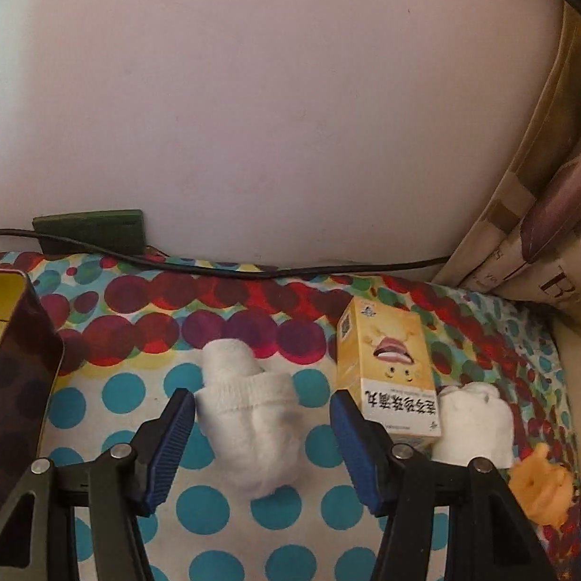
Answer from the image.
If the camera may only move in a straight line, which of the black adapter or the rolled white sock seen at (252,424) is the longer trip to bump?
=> the black adapter
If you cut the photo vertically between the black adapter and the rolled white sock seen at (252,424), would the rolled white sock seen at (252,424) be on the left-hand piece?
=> no
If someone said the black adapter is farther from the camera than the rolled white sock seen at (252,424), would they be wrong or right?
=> right
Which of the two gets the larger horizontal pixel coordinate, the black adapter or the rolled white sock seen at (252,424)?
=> the rolled white sock
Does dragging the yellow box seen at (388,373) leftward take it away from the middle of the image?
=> no
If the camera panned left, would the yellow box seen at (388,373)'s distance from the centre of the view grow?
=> yes
